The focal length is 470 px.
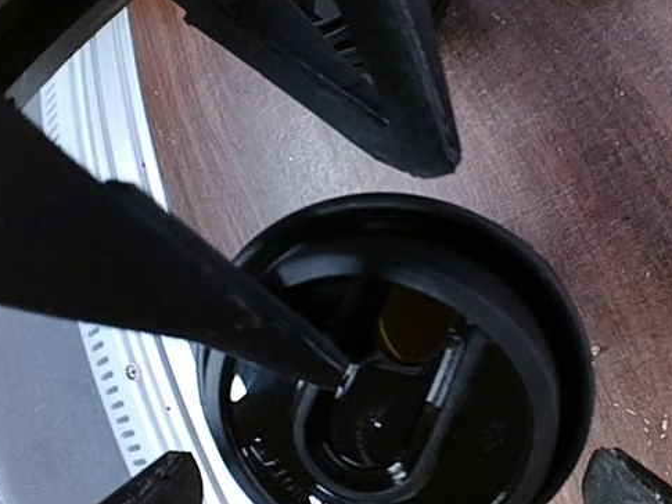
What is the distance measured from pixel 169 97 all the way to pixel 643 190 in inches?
10.84

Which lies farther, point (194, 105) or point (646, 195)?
point (194, 105)

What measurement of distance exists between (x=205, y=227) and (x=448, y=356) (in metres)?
0.210

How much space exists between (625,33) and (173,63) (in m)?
0.266

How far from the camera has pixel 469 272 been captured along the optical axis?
79mm

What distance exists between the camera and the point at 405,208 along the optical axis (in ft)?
0.294

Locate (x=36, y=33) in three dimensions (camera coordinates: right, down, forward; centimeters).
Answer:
(-5.4, -3.7, 6.6)

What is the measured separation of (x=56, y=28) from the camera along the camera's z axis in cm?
6.8

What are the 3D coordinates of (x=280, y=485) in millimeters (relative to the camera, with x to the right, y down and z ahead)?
(-13, 50, 93)

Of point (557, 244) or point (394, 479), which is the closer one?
point (394, 479)

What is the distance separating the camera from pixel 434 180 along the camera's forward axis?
0.206m

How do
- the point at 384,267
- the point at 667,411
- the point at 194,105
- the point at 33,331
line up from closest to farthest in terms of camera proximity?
the point at 384,267
the point at 667,411
the point at 194,105
the point at 33,331

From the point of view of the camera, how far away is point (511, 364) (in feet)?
0.251

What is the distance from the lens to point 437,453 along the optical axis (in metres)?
0.083

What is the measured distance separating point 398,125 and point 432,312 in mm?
37

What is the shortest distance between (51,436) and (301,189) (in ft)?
1.099

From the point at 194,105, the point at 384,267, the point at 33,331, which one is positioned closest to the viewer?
the point at 384,267

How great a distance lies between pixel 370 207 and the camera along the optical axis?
3.61 inches

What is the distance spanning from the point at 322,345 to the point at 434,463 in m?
0.035

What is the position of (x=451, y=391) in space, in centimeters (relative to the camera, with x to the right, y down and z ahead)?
(2.1, 2.6, 8.2)

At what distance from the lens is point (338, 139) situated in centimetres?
22.8

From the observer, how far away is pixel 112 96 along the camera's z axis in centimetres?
31.2
